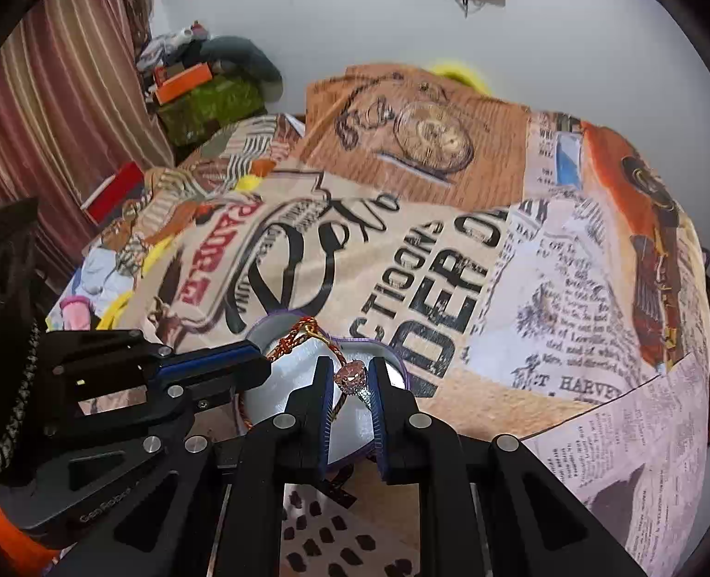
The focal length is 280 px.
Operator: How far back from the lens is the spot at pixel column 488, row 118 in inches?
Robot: 16.6 inches
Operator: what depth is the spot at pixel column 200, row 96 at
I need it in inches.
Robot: 38.2 inches
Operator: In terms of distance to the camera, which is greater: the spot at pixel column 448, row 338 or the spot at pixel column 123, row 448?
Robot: the spot at pixel column 448, row 338
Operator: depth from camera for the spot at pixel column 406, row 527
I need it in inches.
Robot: 3.8 inches
